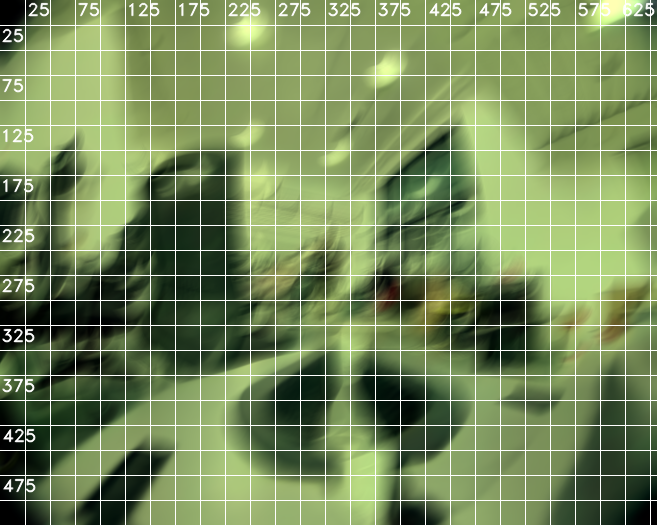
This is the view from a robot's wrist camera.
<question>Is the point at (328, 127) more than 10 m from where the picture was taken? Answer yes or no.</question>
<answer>No.</answer>
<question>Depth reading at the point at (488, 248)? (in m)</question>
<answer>About 2.15 m.</answer>
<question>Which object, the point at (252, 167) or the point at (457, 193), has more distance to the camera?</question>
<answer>The point at (252, 167).</answer>
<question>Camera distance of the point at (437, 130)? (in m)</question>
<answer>About 3.26 m.</answer>
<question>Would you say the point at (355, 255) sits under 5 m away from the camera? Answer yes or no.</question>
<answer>No.</answer>
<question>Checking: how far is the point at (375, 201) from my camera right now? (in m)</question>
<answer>About 6.11 m.</answer>
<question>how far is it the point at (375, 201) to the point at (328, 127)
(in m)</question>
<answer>About 3.07 m.</answer>
